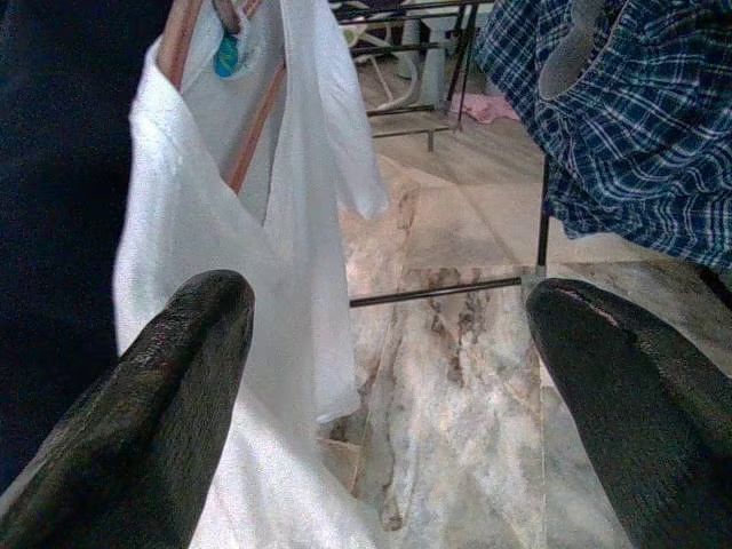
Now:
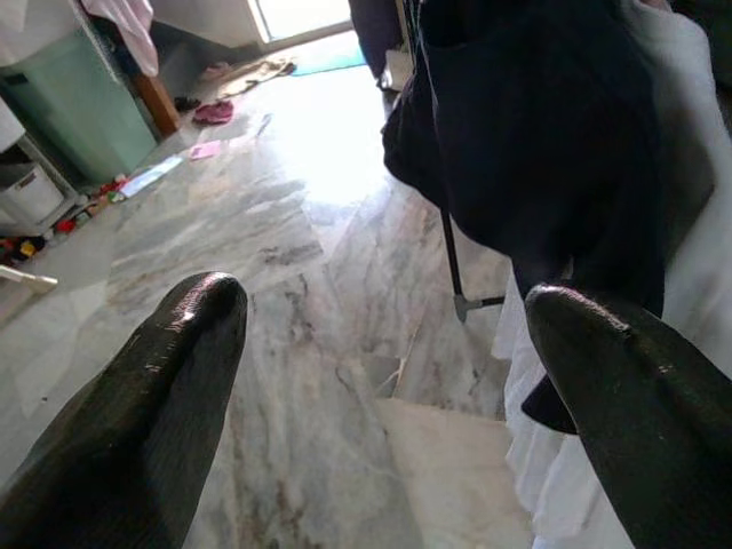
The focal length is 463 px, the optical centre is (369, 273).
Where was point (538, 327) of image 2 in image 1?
on the gripper
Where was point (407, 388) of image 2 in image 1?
hidden
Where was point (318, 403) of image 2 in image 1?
hidden
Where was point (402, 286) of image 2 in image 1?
hidden
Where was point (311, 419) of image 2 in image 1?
hidden
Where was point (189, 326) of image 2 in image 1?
on the gripper
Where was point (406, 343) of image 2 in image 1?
hidden
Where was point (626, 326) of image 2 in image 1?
on the gripper
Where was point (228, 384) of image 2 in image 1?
on the gripper
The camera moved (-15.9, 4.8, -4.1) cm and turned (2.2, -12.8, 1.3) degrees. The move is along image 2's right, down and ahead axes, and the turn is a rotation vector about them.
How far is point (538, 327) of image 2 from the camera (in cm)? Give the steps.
Match in image 1: it moves with the camera, so can't triangulate
Depth ≈ 10.1 cm
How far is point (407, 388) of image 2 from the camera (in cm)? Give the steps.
Match in image 1: hidden, so can't triangulate
Depth ≈ 95.3 cm
